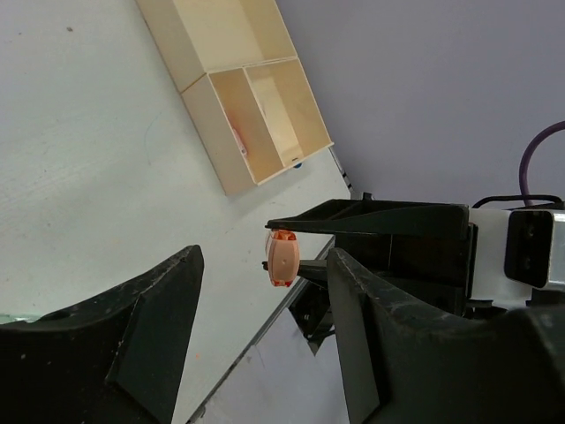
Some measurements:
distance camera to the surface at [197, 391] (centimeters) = 45.4
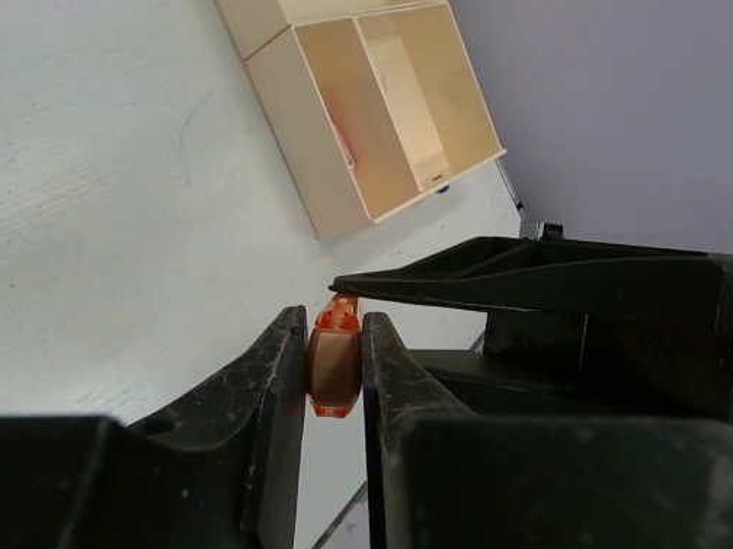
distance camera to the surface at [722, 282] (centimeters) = 16.1
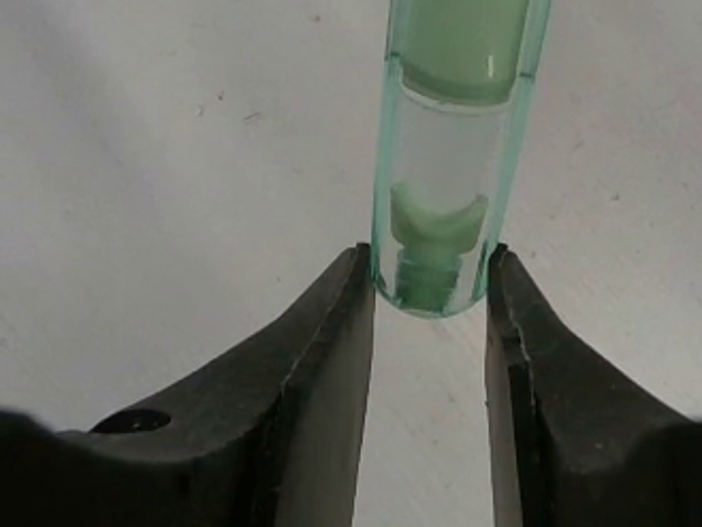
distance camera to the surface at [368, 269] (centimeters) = 14.1
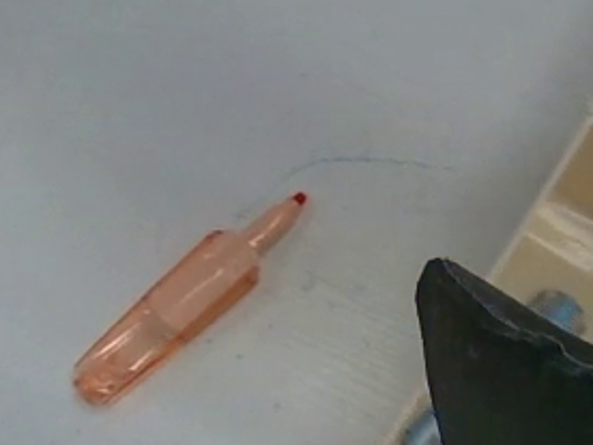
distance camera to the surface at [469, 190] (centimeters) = 34.9
